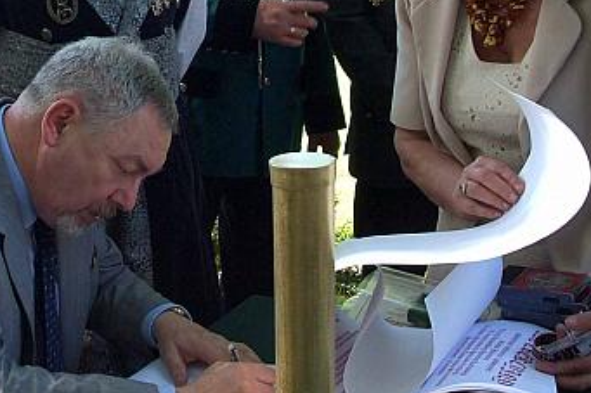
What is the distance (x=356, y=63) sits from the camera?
136 inches

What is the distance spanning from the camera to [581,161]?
1459mm

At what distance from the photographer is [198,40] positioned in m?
3.04

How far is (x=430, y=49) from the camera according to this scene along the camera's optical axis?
7.22 ft

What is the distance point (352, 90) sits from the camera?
3.57 meters

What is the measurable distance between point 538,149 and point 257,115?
1.93 m

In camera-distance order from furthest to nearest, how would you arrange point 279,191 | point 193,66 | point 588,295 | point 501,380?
point 193,66
point 588,295
point 501,380
point 279,191

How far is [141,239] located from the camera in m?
2.77

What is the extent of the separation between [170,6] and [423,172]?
0.96 meters

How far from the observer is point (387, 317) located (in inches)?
71.6

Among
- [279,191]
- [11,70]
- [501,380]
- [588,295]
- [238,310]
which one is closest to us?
[279,191]

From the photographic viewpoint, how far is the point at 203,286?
289cm

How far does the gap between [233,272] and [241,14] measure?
90 cm

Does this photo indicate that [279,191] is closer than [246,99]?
Yes

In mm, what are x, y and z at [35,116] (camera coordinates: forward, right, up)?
(1781, -396, 121)

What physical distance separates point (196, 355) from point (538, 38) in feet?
2.59

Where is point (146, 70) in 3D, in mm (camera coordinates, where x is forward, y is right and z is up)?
(1779, -226, 192)

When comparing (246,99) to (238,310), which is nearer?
(238,310)

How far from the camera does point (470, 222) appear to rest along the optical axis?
215cm

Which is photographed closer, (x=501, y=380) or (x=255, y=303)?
(x=501, y=380)

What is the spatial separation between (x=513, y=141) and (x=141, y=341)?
742mm

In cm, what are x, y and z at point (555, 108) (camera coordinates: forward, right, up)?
(207, 45, 15)

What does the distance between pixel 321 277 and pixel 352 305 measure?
0.73 meters
